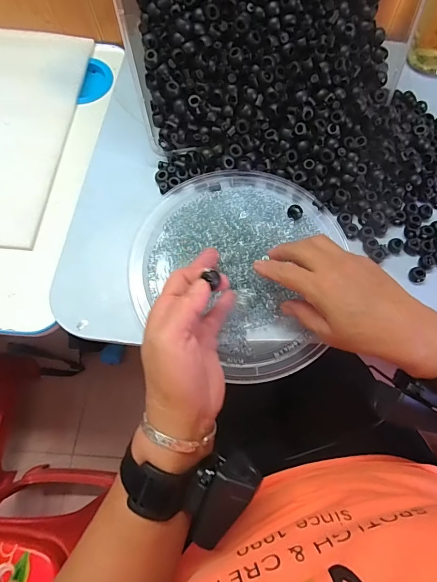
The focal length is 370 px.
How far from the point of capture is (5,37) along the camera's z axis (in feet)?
1.906

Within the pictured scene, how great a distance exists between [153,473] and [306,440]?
0.304 metres

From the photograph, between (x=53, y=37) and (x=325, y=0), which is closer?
(x=325, y=0)

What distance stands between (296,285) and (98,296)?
21.2cm

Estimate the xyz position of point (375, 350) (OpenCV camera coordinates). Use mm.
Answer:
(128, 48, 293)

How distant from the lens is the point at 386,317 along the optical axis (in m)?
0.287

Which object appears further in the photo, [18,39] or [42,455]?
[42,455]

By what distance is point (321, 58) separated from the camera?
15.41 inches

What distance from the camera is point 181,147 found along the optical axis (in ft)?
1.477

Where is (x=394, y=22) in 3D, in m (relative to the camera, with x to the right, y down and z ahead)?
(0.254, -0.387, 0.494)

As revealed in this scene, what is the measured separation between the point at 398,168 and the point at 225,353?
0.985ft

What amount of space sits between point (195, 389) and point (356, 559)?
0.140 meters

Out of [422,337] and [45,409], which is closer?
[422,337]

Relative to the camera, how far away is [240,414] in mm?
537

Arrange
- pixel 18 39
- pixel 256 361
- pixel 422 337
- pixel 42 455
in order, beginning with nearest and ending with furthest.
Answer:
pixel 422 337, pixel 256 361, pixel 18 39, pixel 42 455

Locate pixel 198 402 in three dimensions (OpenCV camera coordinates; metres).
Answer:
(-0.013, 0.079, 0.271)

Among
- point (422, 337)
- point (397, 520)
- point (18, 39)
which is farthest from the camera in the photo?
point (18, 39)

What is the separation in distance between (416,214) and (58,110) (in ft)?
1.712

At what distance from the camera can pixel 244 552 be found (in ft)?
0.820

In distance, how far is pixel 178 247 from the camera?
0.403 meters

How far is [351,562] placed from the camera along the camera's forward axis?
0.216m

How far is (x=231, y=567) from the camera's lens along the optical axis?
0.783 feet

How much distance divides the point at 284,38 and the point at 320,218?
0.663ft
